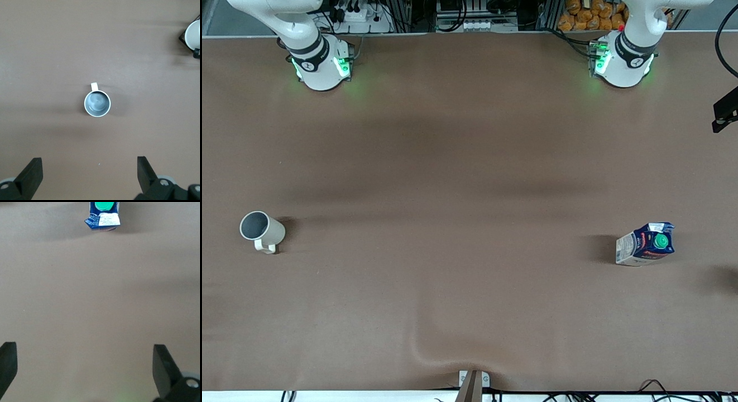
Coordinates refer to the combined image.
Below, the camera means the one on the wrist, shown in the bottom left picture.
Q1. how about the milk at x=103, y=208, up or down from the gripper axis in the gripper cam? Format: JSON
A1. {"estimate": "up"}

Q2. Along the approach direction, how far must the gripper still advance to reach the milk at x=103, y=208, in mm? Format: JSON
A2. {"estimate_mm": 261}

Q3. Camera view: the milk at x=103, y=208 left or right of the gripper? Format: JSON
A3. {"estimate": "right"}

